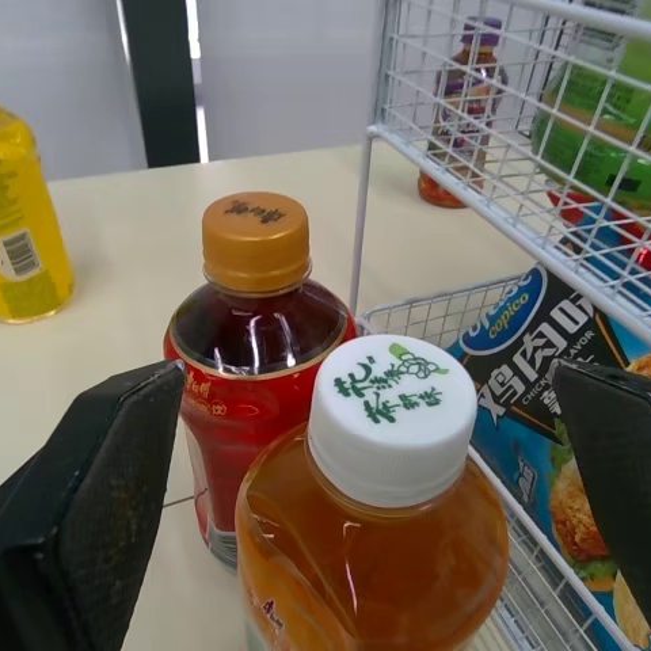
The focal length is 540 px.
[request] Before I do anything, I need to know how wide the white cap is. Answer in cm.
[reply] 2.8 cm
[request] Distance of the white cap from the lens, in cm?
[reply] 9.1 cm
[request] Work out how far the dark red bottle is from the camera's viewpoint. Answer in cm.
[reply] 15.5 cm
